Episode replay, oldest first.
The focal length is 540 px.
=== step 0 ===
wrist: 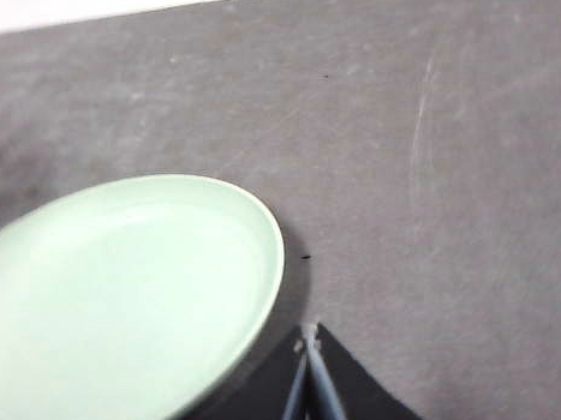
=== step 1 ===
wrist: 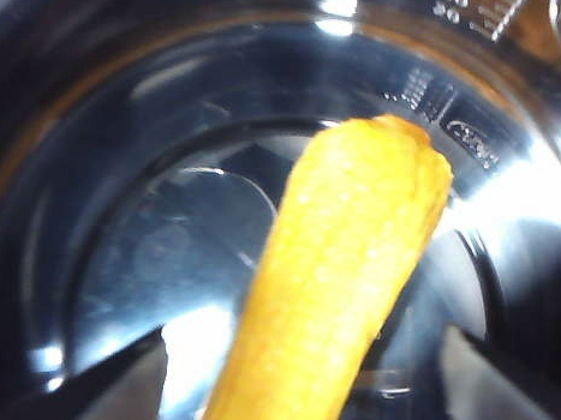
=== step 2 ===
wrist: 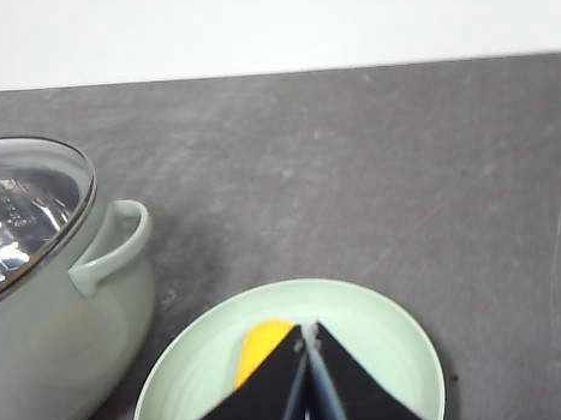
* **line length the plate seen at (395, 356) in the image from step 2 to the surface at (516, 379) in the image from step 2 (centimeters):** 7.9
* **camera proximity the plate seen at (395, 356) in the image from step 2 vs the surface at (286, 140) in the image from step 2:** plate seen at (395, 356) in the image from step 2
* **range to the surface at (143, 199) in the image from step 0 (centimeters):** 36.4
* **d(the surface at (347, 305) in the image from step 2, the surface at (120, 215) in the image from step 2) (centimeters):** 17.7
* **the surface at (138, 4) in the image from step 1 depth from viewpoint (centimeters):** 13.7
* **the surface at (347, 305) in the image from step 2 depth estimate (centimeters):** 40.4
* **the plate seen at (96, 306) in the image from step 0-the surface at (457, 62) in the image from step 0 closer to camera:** plate seen at (96, 306) in the image from step 0
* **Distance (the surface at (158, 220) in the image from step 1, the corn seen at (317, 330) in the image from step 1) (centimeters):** 7.7
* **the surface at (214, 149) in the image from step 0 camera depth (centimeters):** 43.4
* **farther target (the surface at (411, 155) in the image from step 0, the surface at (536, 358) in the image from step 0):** surface at (411, 155) in the image from step 0
